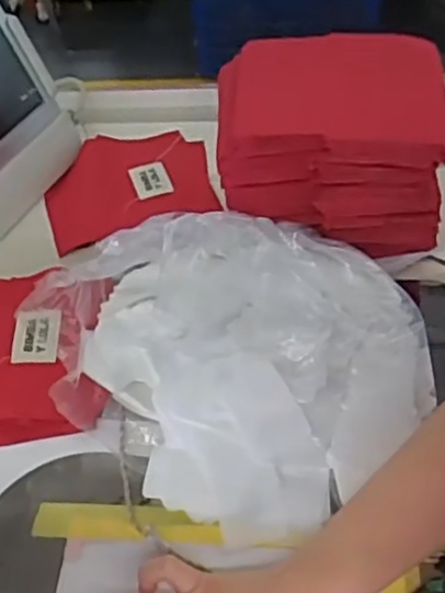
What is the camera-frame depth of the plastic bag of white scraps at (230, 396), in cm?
48.1
